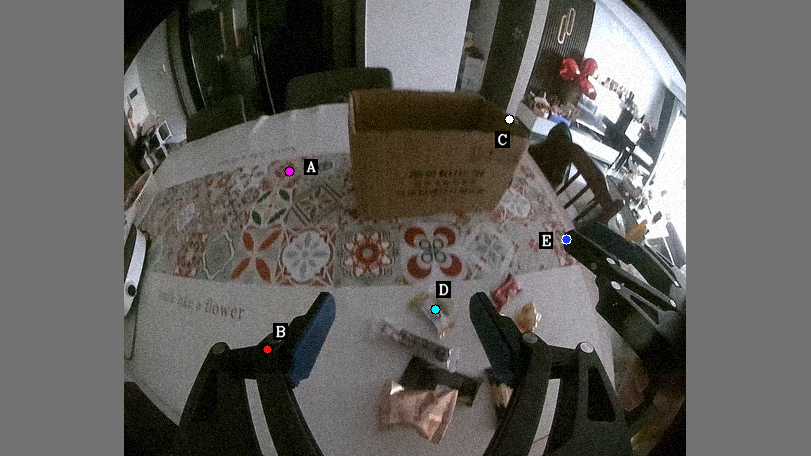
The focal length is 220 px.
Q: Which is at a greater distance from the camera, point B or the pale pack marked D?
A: pale pack marked D
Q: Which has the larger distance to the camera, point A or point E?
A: point A
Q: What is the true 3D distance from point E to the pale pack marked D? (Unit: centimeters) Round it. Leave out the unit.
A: 17
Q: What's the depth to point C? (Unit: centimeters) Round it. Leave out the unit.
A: 26
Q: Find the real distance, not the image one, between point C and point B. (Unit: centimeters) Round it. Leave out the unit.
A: 36
